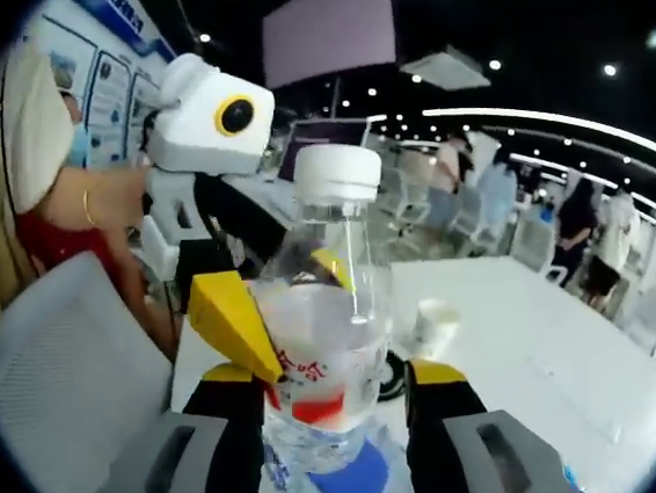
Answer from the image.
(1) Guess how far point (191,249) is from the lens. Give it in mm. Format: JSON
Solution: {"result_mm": 94}
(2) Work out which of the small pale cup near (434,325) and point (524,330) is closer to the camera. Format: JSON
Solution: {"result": "small pale cup near (434,325)"}
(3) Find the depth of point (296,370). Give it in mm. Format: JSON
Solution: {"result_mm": 79}
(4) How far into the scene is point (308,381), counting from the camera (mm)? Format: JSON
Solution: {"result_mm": 79}
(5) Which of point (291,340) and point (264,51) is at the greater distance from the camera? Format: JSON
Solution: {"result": "point (264,51)"}
